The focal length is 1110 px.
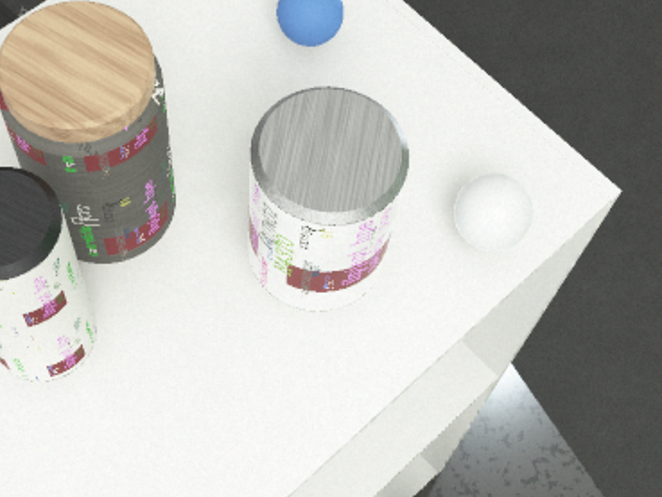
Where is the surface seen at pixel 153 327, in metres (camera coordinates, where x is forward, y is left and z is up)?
(0.583, 0.093, -0.041)

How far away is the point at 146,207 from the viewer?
55.5 centimetres

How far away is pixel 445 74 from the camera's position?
0.666 m

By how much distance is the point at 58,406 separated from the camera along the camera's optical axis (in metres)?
0.561

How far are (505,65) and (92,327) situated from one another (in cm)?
209.3

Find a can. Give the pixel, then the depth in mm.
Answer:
(323, 196), 499 mm

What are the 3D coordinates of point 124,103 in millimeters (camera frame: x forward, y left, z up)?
(479, 89, 63)

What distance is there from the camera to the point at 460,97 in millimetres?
660

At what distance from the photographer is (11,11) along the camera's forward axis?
1.401 meters

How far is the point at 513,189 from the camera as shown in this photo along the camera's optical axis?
1.927 feet

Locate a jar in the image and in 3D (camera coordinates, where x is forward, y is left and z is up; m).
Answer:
(92,124), at (0.474, 0.102, 0.053)

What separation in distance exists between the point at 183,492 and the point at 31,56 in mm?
221

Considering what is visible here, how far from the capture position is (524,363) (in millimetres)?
2224

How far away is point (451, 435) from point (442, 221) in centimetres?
51.2

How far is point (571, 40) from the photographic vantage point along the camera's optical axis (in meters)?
2.580
